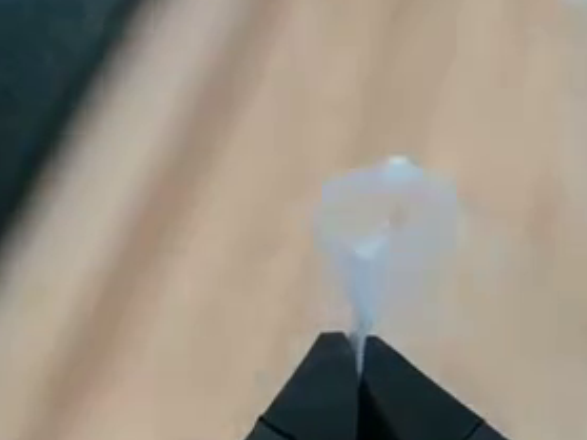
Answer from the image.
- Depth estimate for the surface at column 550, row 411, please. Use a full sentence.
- Seen from the camera, the surface at column 550, row 411 lies at a depth of 229 mm.
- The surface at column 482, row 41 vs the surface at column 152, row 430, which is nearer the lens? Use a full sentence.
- Comparing the surface at column 482, row 41 with the surface at column 152, row 430, the nearer to the camera is the surface at column 152, row 430.
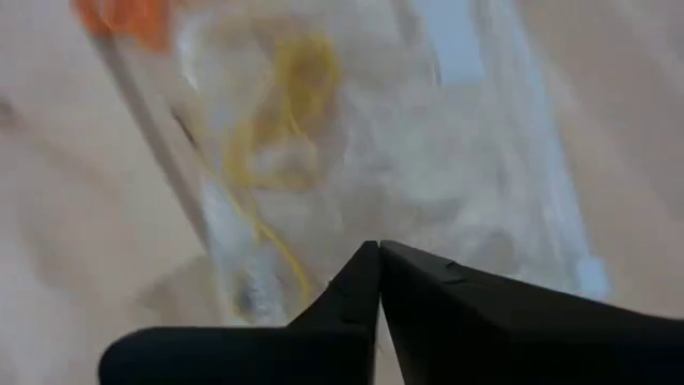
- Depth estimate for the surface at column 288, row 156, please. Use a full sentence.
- Seen from the camera, the surface at column 288, row 156 lies at a depth of 154 mm.
